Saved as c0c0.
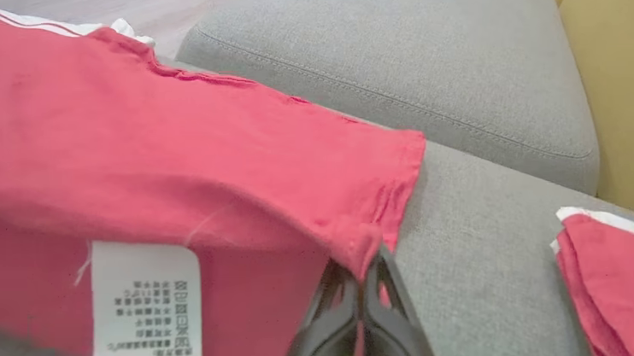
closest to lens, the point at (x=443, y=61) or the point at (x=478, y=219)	The point at (x=478, y=219).
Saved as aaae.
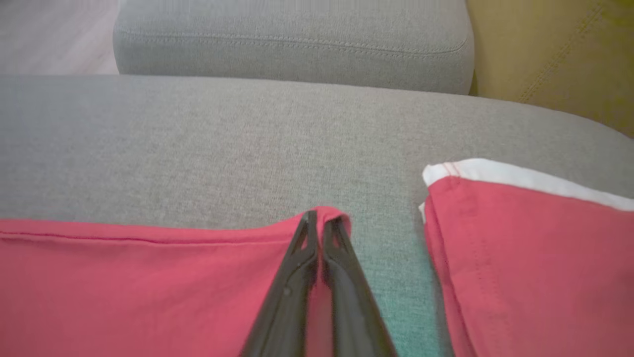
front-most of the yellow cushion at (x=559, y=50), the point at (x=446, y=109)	The point at (x=446, y=109).
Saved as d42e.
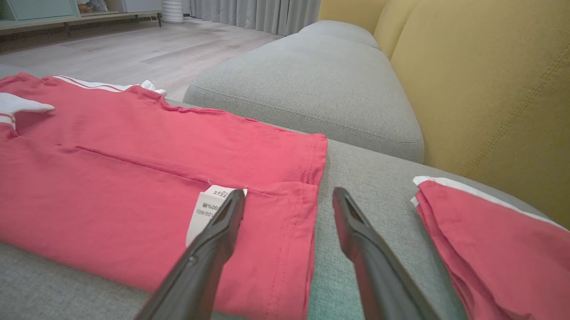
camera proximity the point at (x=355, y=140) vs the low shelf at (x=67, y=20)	The point at (x=355, y=140).
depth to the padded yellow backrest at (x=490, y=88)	15 inches.
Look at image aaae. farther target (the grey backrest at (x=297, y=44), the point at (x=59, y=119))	The grey backrest at (x=297, y=44).
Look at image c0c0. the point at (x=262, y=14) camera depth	22 inches.
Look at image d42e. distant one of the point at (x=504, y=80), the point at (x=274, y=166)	The point at (x=504, y=80).
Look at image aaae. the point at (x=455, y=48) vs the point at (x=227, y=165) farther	The point at (x=455, y=48).
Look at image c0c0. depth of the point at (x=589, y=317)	7 inches.
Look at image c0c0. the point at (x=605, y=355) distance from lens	6 inches.
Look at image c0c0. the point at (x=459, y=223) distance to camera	10 inches.
